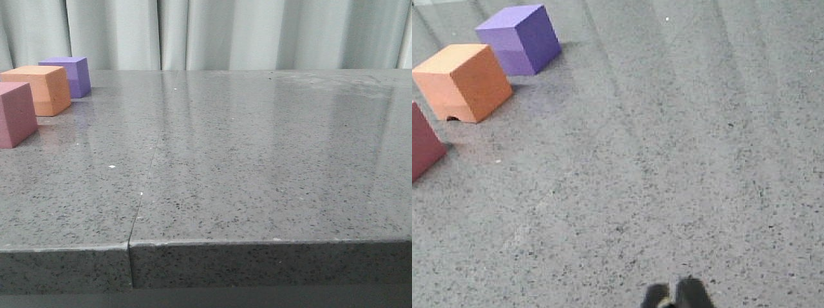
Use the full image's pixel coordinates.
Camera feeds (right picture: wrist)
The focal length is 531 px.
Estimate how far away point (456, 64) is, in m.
0.52
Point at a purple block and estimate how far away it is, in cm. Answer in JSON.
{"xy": [520, 39], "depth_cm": 58.2}
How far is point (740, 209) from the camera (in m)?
0.35
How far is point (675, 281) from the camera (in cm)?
31.7
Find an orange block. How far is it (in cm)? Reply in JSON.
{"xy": [463, 83], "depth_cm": 52.4}
